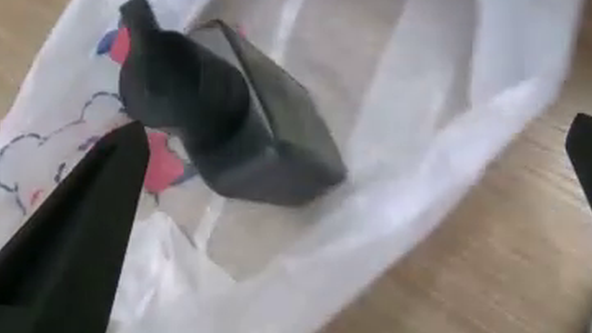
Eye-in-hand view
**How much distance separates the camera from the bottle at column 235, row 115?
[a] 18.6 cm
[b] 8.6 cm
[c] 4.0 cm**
a

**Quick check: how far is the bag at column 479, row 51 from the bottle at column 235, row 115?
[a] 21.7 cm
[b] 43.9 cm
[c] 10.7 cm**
c

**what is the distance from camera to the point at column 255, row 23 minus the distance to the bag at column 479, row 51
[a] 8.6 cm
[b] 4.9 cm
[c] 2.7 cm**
a

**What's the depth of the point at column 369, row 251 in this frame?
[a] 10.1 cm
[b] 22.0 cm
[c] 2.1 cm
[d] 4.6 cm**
b

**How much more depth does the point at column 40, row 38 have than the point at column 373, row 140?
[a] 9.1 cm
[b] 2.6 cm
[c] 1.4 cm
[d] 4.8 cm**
a

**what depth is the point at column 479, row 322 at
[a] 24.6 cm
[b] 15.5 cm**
a

